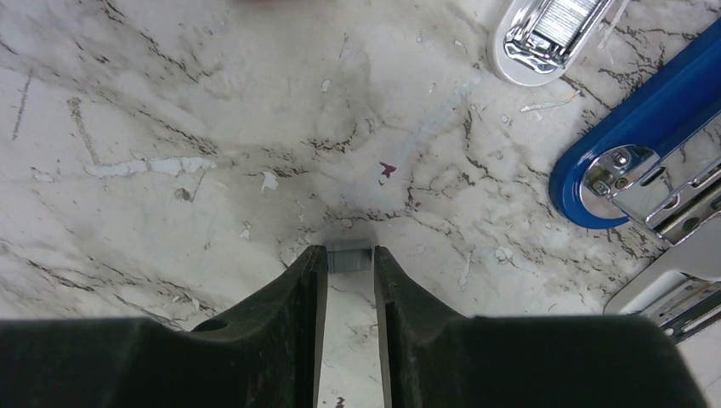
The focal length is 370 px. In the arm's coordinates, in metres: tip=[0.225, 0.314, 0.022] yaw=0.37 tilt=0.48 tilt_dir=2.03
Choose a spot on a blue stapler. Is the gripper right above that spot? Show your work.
Blue stapler: at (633, 119)
Going straight down, the gripper lands at: (351, 244)
Offset right in the picture ≈ 0.097 m
Offset up in the picture ≈ 0.054 m
Picture right, in the arm's axes = (cos(yaw), sin(yaw)) = (cos(0.37), sin(0.37)) = (0.932, 0.362)
Picture up, in the arm's axes = (-sin(yaw), cos(yaw)) = (-0.362, 0.932)
Move = offset right · picture right + offset up · picture up = 0.097 · (0.932, 0.362) + 0.054 · (-0.362, 0.932) = (0.071, 0.085) m
New position = tip + move = (0.225, 0.314) + (0.071, 0.085) = (0.296, 0.399) m
Length of the move = √(0.071² + 0.085²) = 0.111 m
Lined up (within 0.02 m)? 0.111 ≥ 0.02, so no
